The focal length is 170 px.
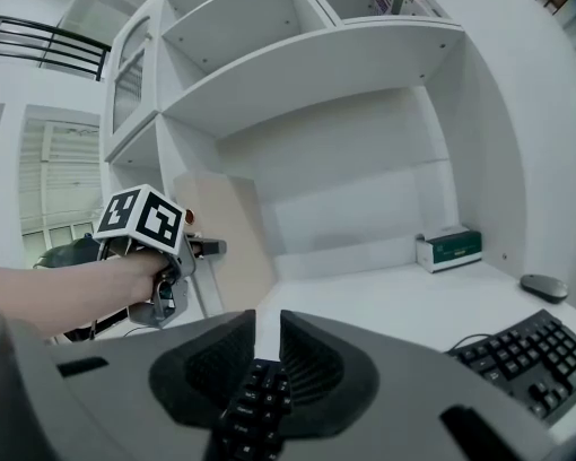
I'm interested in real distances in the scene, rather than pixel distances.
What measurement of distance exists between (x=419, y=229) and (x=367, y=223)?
6.59 inches

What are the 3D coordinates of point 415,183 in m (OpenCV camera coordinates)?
(0.380, -0.136, 0.445)

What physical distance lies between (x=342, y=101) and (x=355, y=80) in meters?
0.10

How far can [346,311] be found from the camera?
321 millimetres

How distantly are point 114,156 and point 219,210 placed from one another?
0.42 meters

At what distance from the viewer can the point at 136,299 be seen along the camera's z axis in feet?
0.45

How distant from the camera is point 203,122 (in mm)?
382

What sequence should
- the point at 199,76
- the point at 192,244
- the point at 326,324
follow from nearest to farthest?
the point at 326,324 → the point at 192,244 → the point at 199,76

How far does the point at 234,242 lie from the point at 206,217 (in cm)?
9.2

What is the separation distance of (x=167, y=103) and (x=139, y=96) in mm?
112

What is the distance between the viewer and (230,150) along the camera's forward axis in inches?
21.60

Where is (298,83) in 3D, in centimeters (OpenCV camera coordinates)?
(3.4, -34.6, 32.7)

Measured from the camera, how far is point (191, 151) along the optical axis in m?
0.38

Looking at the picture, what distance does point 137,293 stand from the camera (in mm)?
138

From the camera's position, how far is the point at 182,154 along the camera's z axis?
34.4 centimetres

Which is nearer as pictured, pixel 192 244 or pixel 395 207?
pixel 192 244

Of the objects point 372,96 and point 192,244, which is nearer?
point 192,244

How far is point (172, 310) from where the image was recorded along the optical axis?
0.574ft

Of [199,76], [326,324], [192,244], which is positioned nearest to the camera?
[326,324]

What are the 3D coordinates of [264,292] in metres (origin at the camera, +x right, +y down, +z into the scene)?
(-0.060, 0.167, 0.442)

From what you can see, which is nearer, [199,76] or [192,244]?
[192,244]

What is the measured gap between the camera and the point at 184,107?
29.8 centimetres

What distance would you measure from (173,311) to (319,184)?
47.7 cm
